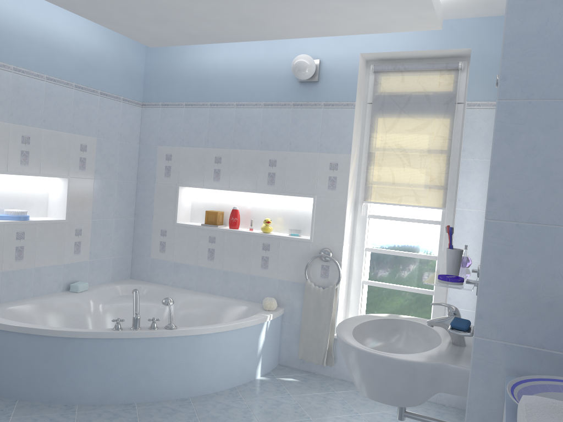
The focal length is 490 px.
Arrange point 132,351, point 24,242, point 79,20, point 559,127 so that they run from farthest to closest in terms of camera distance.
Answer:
point 79,20, point 24,242, point 132,351, point 559,127

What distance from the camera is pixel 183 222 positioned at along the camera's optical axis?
4.28 meters

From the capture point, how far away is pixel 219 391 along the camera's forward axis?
324 cm

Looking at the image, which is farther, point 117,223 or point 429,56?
point 117,223

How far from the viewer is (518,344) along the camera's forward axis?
133 cm

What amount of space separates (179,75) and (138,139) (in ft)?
2.27

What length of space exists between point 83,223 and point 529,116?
3.44 m

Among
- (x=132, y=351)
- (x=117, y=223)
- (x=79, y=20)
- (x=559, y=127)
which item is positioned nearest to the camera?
(x=559, y=127)

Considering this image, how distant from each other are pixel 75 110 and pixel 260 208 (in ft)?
5.33

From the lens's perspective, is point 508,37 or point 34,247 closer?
point 508,37

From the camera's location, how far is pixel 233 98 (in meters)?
3.98

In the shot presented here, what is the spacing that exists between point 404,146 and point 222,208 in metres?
1.63

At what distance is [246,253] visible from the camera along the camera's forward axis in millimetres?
3942

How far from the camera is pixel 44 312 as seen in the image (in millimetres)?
3491

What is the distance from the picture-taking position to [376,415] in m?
3.07

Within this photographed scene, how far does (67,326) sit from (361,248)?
2.26m

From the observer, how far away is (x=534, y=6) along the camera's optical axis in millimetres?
1311

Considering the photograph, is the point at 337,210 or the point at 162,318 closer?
the point at 337,210

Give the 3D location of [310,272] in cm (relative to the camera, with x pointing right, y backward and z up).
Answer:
(22, -371, -47)

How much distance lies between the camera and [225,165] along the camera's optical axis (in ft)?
13.2

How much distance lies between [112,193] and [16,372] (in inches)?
66.3

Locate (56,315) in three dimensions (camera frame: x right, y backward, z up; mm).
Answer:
(-1637, -3546, -762)

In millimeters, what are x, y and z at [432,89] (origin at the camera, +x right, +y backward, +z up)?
(1080, -3488, 871)
